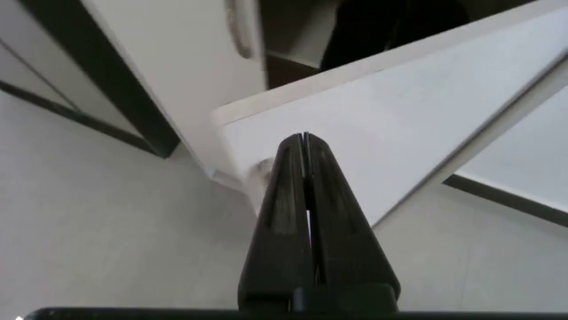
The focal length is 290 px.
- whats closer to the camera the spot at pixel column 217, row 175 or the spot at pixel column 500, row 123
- Pretty sure it's the spot at pixel column 500, row 123.
